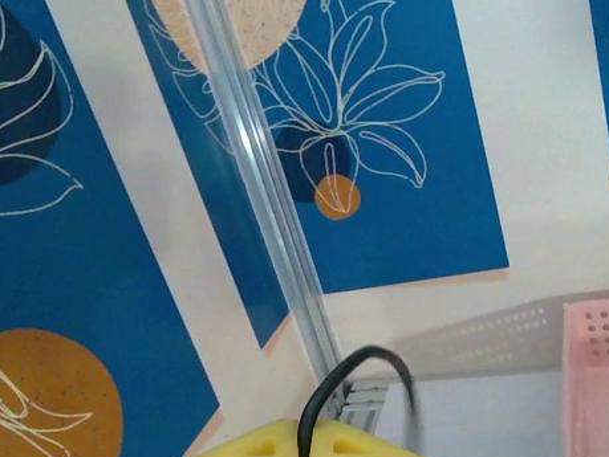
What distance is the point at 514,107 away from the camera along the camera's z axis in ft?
1.89

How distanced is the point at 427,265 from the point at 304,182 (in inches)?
7.57

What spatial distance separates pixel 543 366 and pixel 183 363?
45.1cm

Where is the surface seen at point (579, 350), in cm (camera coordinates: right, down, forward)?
(30.6, 13.6, 57.5)

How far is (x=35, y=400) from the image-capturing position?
1.127 ft

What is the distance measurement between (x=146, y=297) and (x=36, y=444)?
0.507ft

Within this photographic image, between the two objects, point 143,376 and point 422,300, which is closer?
point 143,376

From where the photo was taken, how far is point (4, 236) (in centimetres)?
35.0

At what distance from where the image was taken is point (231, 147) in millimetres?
650

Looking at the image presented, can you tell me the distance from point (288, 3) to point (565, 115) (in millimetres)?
334

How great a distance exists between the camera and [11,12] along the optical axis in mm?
396

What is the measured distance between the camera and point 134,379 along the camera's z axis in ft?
1.41

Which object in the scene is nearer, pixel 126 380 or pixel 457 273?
pixel 126 380

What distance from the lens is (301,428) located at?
85 mm

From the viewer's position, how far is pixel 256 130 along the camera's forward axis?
2.170 ft

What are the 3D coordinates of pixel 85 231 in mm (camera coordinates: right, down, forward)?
(-175, 2, 415)

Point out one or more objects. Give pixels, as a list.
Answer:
- black cable (335,375)

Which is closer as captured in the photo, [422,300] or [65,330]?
[65,330]
